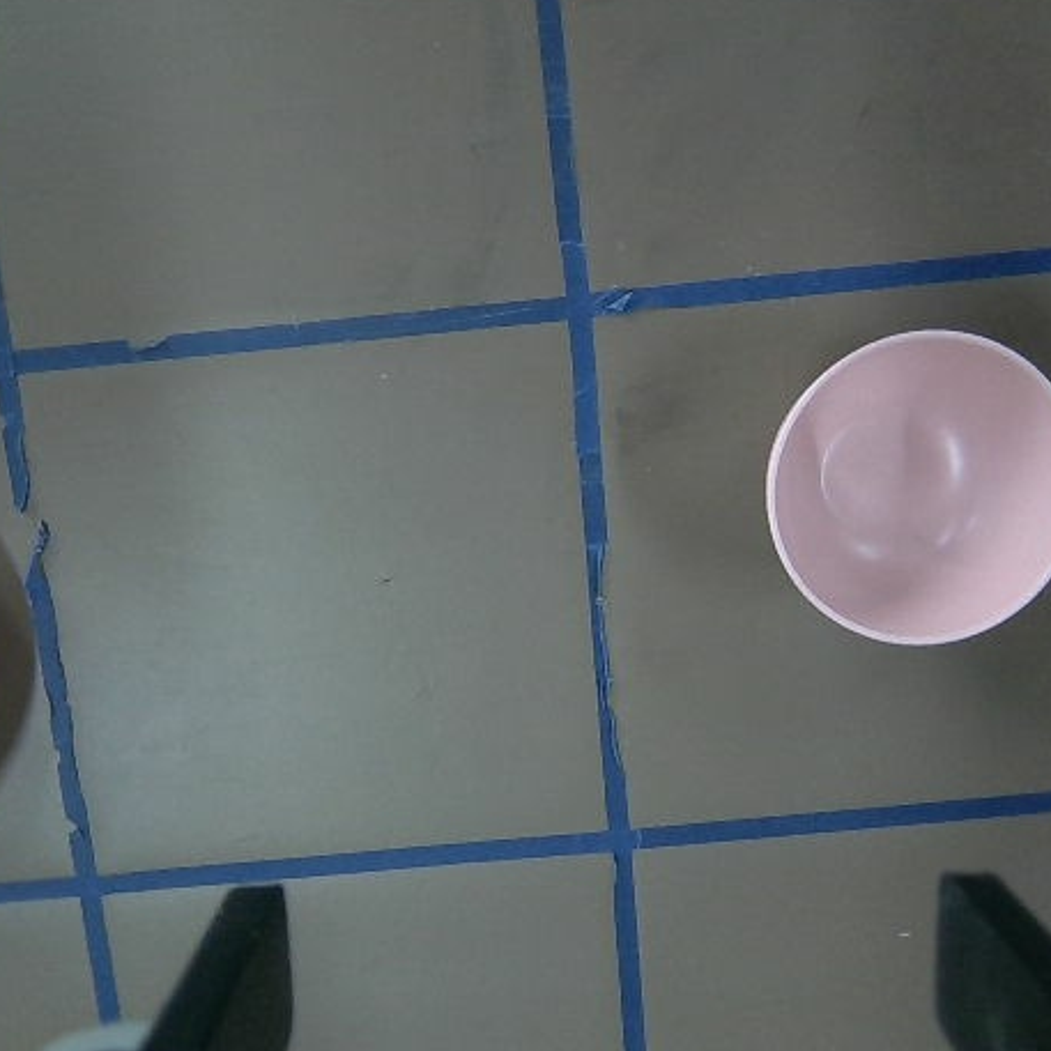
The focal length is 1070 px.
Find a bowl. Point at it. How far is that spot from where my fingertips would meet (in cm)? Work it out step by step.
Where the fingertips would meet: pixel (606, 905), depth ≈ 16.0 cm
Bowl: pixel (927, 458), depth ≈ 44.8 cm
Ahead = object depth - fingertip depth = 44.8 - 16.0 = 28.8 cm
Right of the fingertips ≈ 15.7 cm
Down from the fingertips ≈ -8.4 cm
Straight-line distance = √(ahead² + right² + down²) = √(28.8² + 15.7² + (-8.4)²) = 33.9 cm
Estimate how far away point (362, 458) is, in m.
0.453
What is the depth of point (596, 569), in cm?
46.1
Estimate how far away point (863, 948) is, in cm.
49.0
